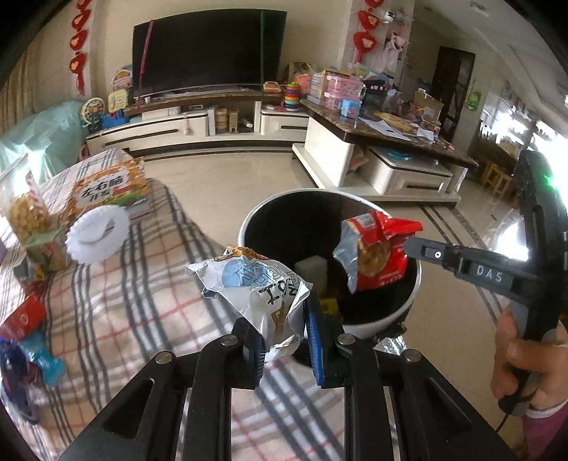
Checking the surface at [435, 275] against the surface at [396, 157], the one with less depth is the surface at [435, 275].
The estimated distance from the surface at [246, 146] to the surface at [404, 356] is 67.8 inches.
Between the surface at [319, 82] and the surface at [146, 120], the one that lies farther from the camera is the surface at [146, 120].
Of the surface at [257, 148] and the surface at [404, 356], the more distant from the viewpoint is the surface at [257, 148].
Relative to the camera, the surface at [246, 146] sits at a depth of 61.1 inches.
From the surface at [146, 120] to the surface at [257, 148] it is 36.8 inches.
